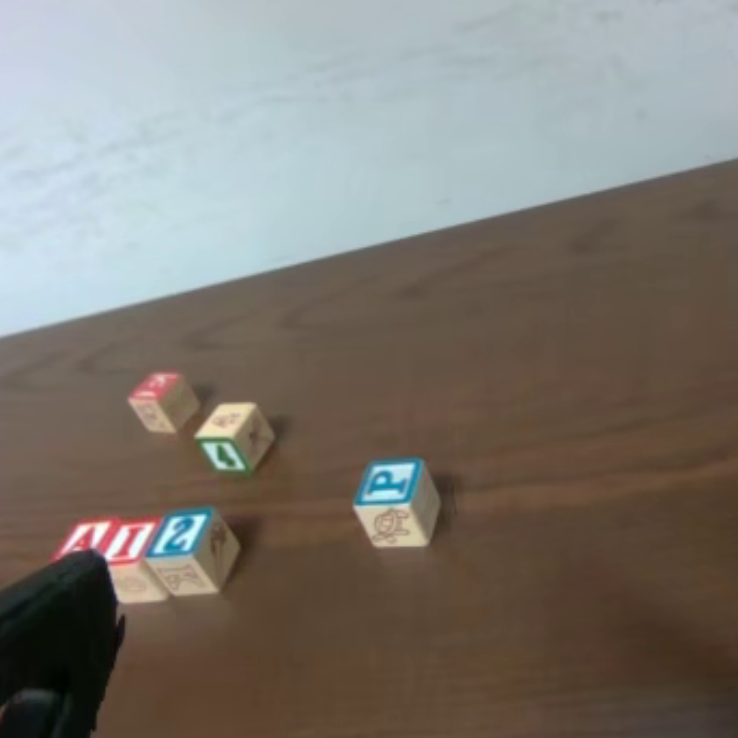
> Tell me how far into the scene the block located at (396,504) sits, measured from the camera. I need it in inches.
12.6
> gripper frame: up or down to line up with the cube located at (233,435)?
down
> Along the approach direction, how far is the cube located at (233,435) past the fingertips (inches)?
10.8
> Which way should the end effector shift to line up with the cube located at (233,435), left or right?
left
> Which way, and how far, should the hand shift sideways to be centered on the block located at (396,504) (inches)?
left by 0.9
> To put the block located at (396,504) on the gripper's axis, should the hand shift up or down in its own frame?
down
